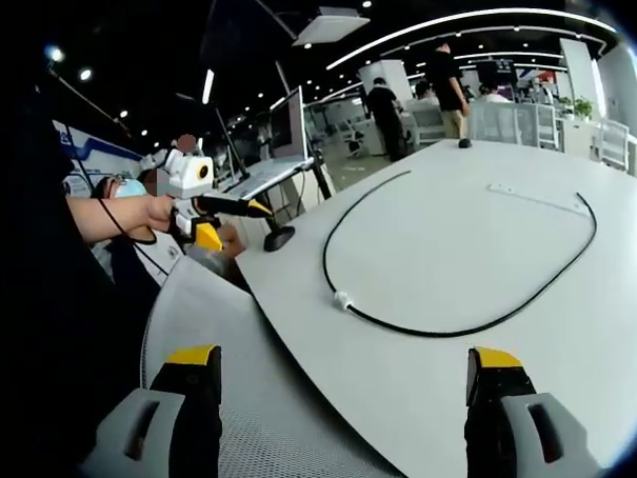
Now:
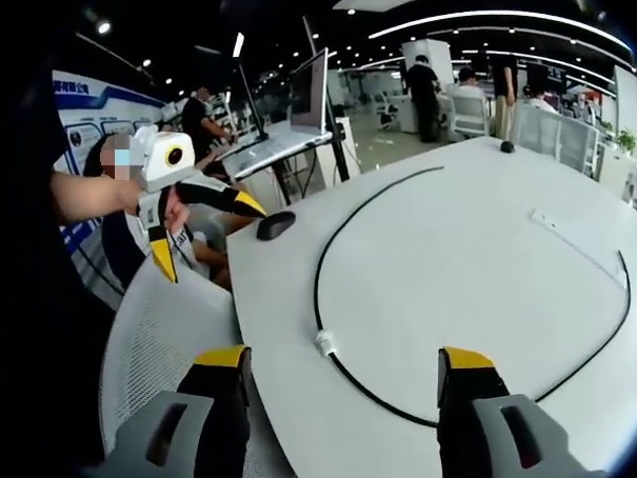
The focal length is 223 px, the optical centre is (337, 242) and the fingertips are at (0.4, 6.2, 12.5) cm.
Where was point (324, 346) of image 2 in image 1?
[342, 300]
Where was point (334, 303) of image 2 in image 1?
[344, 278]
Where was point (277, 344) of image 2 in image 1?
[302, 314]
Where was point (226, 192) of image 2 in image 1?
[240, 201]
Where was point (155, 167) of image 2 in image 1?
[189, 179]
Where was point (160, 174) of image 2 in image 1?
[192, 185]
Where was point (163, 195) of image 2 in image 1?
[192, 203]
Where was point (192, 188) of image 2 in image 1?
[212, 201]
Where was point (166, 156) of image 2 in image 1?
[198, 170]
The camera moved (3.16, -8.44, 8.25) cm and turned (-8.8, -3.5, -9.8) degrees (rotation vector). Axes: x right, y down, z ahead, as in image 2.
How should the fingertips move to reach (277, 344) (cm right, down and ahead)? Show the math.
Match in image 1: (302, 314)
Lens distortion: too large to triangulate
Depth by eye ~ 26.8 cm
Right of the camera ~ -8.0 cm
Down from the camera ~ 13.6 cm
From the fingertips = (right, down, depth) - fingertips = (-8.0, 13.6, 26.8) - (0.4, 6.2, 12.5) = (-8.4, 7.4, 14.3) cm
Would closing now pinch that exact spot? no
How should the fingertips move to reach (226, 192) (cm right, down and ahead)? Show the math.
Match in image 1: (240, 201)
Lens distortion: too large to triangulate
Depth by eye ~ 26.8 cm
Right of the camera ~ -14.8 cm
Down from the camera ~ -6.8 cm
From the fingertips = (right, down, depth) - fingertips = (-14.8, -6.8, 26.8) - (0.4, 6.2, 12.5) = (-15.2, -13.0, 14.3) cm
Would closing now pinch that exact spot? no
